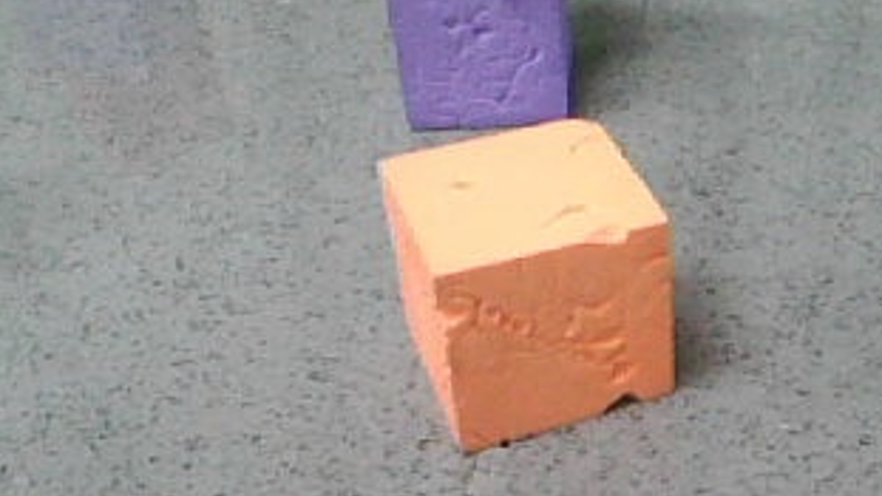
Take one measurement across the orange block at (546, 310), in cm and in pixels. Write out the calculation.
Actual size ≈ 8.2 cm
Endpoints: (506, 131), (571, 421)
Size in pixels = √((571 - 506)² + (421 - 131)²) = 297 px
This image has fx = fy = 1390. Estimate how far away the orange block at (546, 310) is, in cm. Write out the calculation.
Distance from the camera = focal length × actual size / size in pixels = 1390 × 8.2 / 297 = 38.4 cm
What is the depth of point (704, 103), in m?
0.516
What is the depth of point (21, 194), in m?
0.487
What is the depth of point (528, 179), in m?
0.369
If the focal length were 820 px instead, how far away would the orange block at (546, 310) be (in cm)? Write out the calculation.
Distance from the camera = focal length × actual size / size in pixels = 820 × 8.2 / 297 = 22.6 cm
